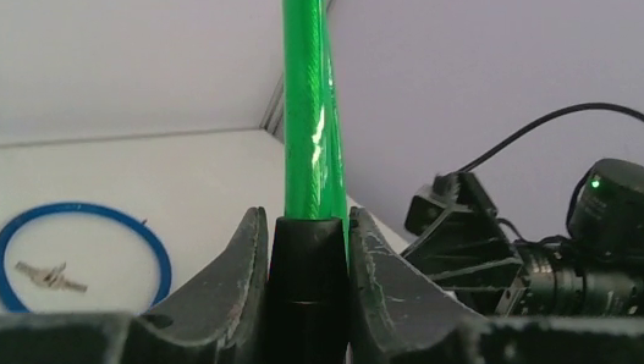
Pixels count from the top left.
| pixel (629, 252) z distance from camera (cm) | 34 |
| pixel (409, 22) z distance from camera (cm) | 89 |
| pixel (471, 192) z distance from camera (cm) | 36 |
| pixel (6, 106) z distance from camera (cm) | 65 |
